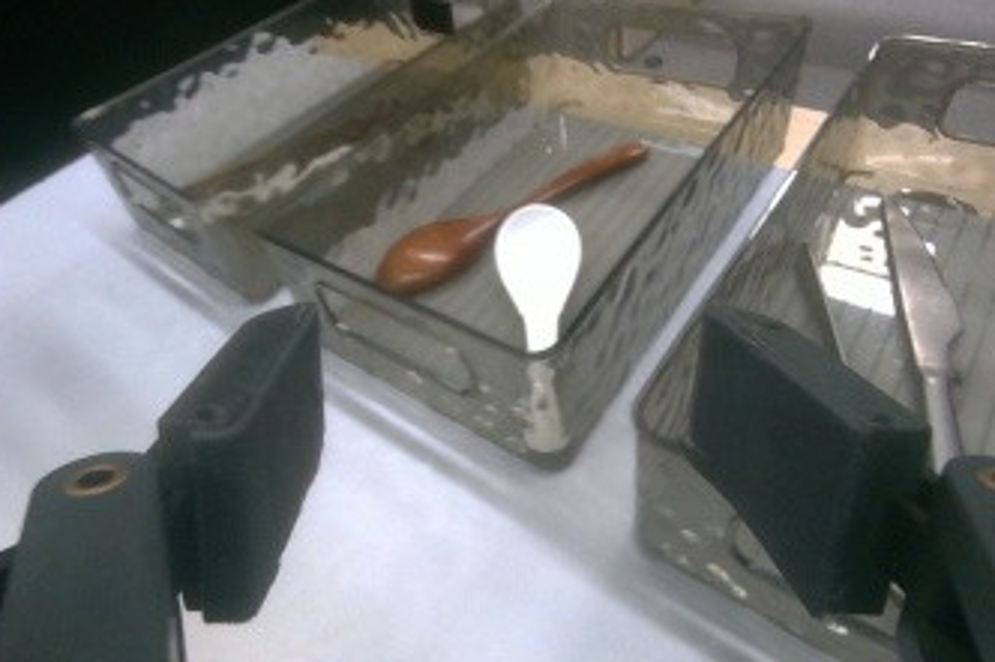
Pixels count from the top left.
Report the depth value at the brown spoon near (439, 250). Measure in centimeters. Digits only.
34.6
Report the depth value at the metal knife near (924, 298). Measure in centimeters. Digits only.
28.8
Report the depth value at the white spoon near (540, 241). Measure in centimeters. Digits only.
33.0
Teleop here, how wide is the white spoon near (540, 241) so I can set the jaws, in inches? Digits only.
1.5
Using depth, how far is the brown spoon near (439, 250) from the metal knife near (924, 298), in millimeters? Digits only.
226
